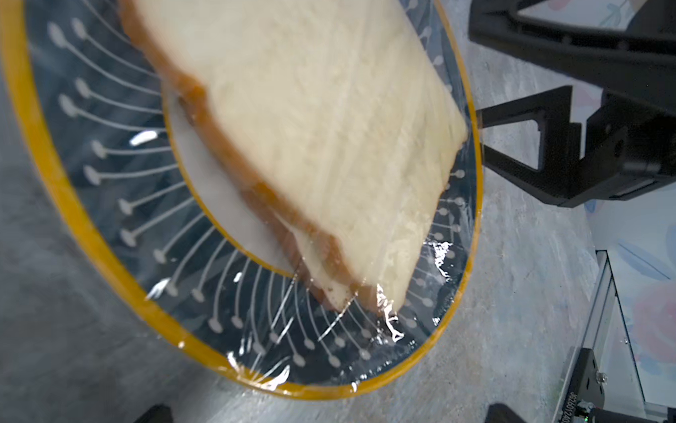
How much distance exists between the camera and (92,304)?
0.10 meters

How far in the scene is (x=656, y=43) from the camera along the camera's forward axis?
0.337 ft

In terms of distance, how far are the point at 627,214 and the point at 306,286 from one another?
591mm

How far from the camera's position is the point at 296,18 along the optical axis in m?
0.12

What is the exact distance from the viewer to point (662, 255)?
504mm

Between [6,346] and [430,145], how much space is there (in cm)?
16.5

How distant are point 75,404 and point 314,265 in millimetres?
82

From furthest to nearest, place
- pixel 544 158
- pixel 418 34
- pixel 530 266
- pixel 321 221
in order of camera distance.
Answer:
pixel 530 266, pixel 544 158, pixel 418 34, pixel 321 221

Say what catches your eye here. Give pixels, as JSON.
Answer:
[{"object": "plate", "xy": [102, 182]}]

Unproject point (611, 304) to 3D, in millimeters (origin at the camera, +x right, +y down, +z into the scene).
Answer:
(428, 138, 527)

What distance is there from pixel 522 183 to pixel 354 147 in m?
0.13

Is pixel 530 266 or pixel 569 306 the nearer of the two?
pixel 530 266

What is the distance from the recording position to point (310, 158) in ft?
0.38

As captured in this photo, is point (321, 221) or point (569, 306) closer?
point (321, 221)

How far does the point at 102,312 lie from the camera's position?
10.0cm

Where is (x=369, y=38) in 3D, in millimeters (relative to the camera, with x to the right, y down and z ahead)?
(13, -67, 142)

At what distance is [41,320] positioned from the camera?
91mm

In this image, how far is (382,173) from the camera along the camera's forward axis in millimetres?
139
